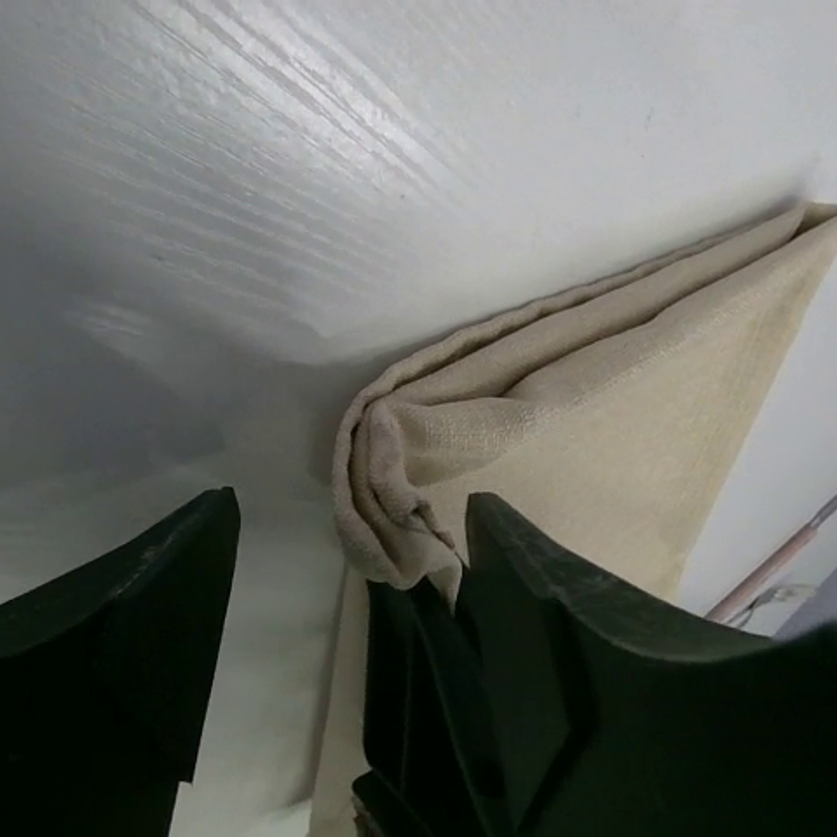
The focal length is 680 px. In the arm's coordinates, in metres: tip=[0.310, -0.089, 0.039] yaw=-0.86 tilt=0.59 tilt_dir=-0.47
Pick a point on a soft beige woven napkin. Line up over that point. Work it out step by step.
Soft beige woven napkin: pixel (583, 428)
Going straight down, the gripper lands at: (285, 426)
Offset right in the picture ≈ 0.108 m
Offset up in the picture ≈ -0.044 m
Picture right, in the arm's axes = (cos(yaw), sin(yaw)) = (cos(-0.86), sin(-0.86)) = (0.652, -0.758)
Picture up, in the arm's axes = (-sin(yaw), cos(yaw)) = (0.758, 0.652)
Move = offset right * picture right + offset up * picture up = 0.108 * (0.652, -0.758) + (-0.044) * (0.758, 0.652) = (0.037, -0.111) m
New position = tip + move = (0.310, -0.089) + (0.037, -0.111) = (0.347, -0.200) m
Length of the move = sqrt(0.037^2 + (-0.111)^2) = 0.117 m
Already lined up (within 0.02 m)? 0.117 >= 0.02, so no
